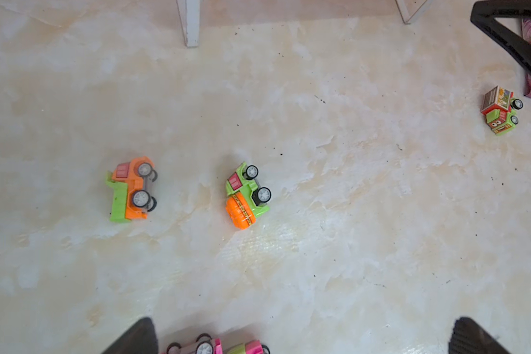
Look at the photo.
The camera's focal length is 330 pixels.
Operator: If a sideways scanning beam hits the brown-green truck at (500, 110) after the green-orange truck at (248, 195), is it travelling toward the right or left?
Robot: Right.
Operator: Which way would a fan aimed from the brown-green truck at (500, 110) at the green-orange truck at (248, 195) push the air, right or left as seen by the camera?
Robot: Left.
Operator: Which of the brown-green truck at (500, 110) or the orange truck at (132, 188) leaves more empty space between itself and the bottom of the image?
Robot: The brown-green truck.
